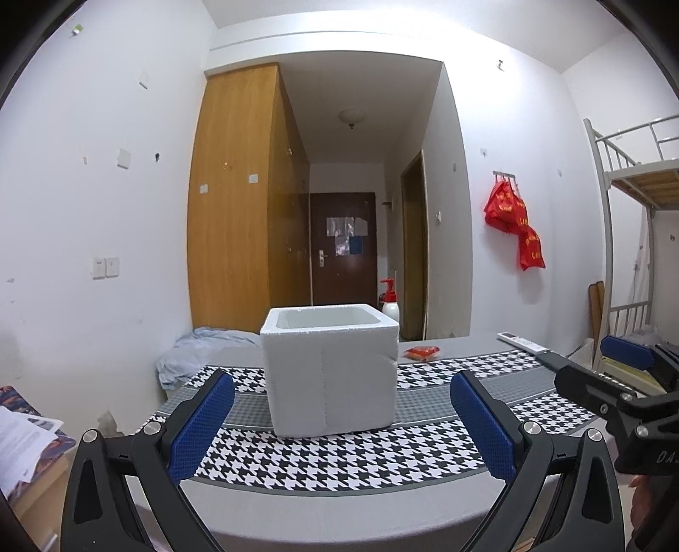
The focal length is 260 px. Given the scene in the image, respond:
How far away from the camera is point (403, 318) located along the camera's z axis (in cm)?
315.4

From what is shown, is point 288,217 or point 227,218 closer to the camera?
point 227,218

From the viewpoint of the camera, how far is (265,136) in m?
1.445

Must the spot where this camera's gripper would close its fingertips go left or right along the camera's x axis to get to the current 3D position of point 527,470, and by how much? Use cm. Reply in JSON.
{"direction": "right", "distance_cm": 5.2}

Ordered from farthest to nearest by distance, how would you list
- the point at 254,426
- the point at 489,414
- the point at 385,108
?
the point at 385,108 > the point at 254,426 > the point at 489,414

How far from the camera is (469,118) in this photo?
134.1 cm

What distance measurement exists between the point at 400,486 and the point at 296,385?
181mm

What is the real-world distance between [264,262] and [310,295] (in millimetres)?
2406

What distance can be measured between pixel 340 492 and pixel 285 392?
14.5cm

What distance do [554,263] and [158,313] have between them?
2676 millimetres

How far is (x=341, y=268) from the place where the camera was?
411.3cm

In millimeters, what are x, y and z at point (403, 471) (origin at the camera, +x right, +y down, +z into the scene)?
(74, 212, 257)

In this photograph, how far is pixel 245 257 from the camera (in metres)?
1.553

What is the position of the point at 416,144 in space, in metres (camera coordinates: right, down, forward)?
(0.767, -1.547, 2.275)

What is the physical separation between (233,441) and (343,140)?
11.632 ft

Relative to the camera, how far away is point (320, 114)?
7.570 feet

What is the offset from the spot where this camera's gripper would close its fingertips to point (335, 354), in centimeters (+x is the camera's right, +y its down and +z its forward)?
(-0.7, 3.9, 19.1)

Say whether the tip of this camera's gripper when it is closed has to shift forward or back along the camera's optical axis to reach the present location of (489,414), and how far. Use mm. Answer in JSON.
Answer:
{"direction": "back", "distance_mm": 55}

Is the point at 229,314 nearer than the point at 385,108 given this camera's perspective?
Yes

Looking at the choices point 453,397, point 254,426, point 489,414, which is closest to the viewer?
point 489,414

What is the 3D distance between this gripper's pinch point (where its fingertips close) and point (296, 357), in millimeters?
195

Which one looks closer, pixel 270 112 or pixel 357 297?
pixel 270 112

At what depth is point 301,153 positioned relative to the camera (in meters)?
2.942

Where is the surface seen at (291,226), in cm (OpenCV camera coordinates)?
(-48.1, -66.4, 241.3)

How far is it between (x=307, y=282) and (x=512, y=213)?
2.888m

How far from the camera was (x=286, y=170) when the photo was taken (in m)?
2.070

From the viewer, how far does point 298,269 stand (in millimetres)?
2818
